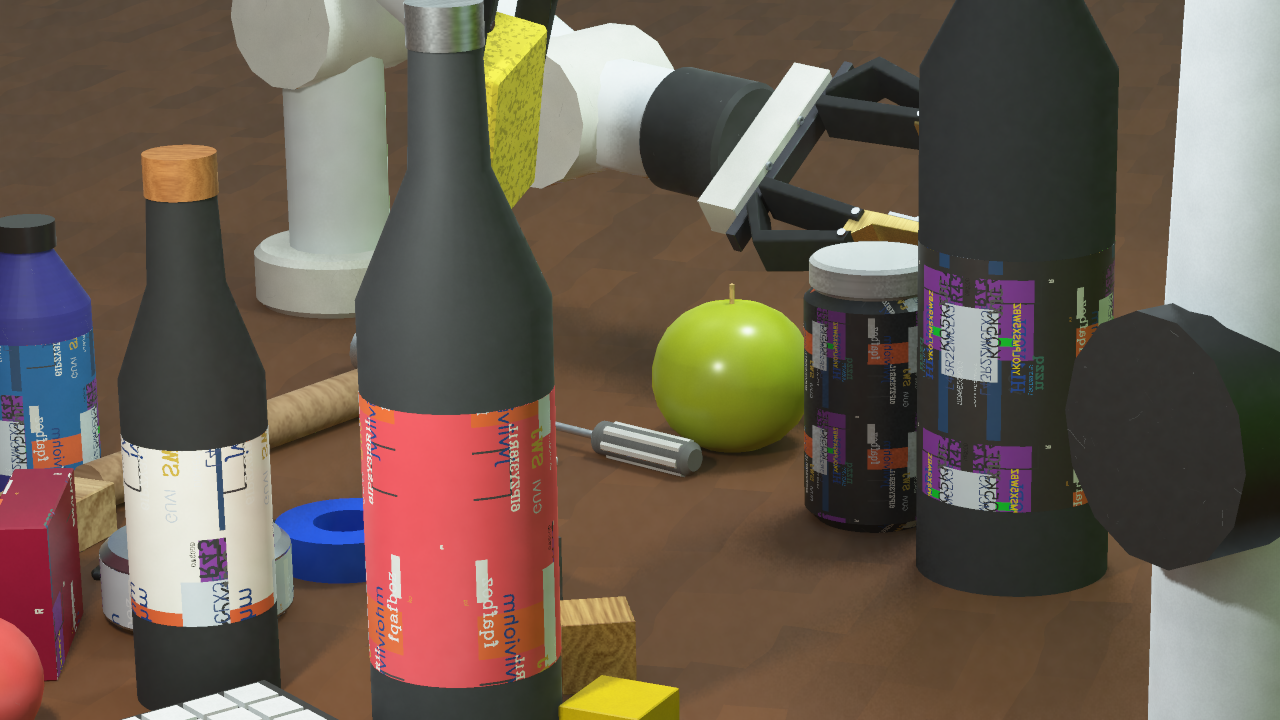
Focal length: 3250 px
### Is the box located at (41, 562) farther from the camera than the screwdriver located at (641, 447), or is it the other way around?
screwdriver

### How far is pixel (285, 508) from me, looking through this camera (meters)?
1.6

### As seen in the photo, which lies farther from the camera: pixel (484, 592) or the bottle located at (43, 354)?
bottle located at (43, 354)

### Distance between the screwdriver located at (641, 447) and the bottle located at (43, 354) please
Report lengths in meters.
0.3

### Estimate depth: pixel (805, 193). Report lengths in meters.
1.7

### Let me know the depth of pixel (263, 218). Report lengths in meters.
2.2

